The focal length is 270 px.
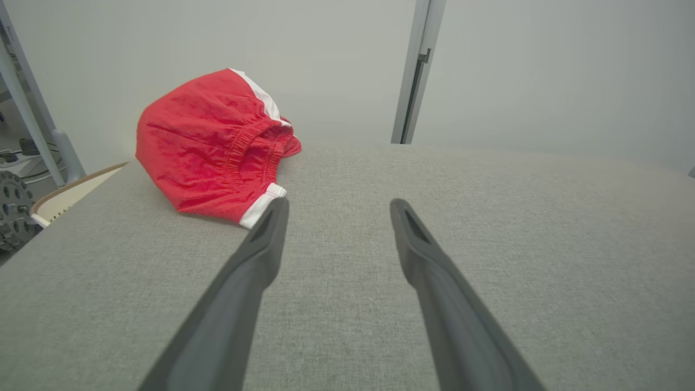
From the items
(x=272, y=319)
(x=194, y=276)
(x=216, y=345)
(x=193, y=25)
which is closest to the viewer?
(x=216, y=345)

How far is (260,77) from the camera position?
0.686 m

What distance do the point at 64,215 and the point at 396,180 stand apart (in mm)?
395

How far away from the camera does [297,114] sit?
29.12 inches

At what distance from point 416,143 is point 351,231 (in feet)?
1.982

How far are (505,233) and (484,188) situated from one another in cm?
8.8

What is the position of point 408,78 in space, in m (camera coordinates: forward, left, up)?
(0.699, -0.165, 0.289)

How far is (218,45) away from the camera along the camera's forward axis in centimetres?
64.2

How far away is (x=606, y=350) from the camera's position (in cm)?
18.5

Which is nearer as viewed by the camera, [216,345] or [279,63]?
[216,345]

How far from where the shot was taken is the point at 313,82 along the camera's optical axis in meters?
0.695

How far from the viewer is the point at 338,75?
686 mm

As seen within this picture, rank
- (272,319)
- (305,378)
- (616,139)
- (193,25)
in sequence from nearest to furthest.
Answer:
(305,378), (272,319), (193,25), (616,139)

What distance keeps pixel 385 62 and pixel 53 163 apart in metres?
1.075

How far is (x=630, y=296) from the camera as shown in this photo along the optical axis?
22.0 cm

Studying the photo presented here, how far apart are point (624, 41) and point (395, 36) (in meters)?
0.597

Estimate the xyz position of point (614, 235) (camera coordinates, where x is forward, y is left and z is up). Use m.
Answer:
(0.285, -0.302, -0.054)

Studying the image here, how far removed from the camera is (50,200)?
649mm

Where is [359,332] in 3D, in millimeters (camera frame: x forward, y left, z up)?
(187, -9, -103)

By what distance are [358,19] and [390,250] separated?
59.0cm

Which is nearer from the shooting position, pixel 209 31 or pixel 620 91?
pixel 209 31

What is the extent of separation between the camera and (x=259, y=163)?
1.096 ft

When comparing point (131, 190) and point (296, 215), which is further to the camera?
point (131, 190)
